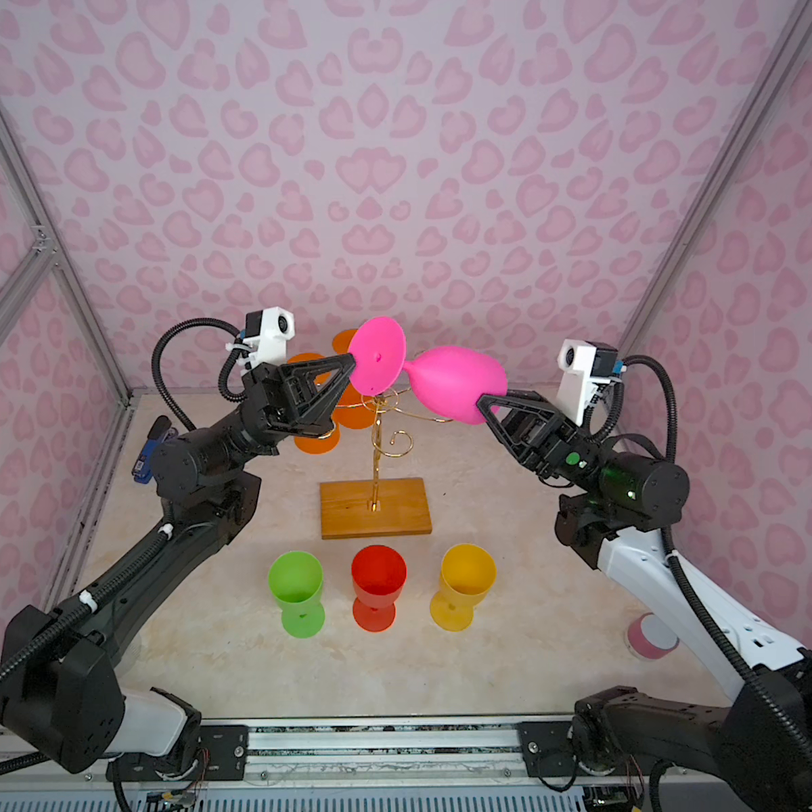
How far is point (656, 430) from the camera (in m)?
1.10
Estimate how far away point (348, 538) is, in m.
0.97
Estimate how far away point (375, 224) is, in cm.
95.9
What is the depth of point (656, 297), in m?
1.05
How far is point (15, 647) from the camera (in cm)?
42.2
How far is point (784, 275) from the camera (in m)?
0.79
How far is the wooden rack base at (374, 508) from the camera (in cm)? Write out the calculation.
Physical size ≈ 21.5 cm
Edge pixels: (321, 511), (428, 505)
Apparent size = √((428 − 321)² + (511 − 505)²) = 107 px
Focal length ≈ 510 px
Depth = focal length × physical size / apparent size = 510 × 21.5 / 107 = 102.5 cm
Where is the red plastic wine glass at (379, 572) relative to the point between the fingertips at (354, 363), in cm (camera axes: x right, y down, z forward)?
4.8, 28.5, 28.5
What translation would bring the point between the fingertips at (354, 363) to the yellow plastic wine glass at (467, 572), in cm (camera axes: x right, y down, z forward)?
19.0, 29.1, 31.2
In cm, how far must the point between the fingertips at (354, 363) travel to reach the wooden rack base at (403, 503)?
55.9
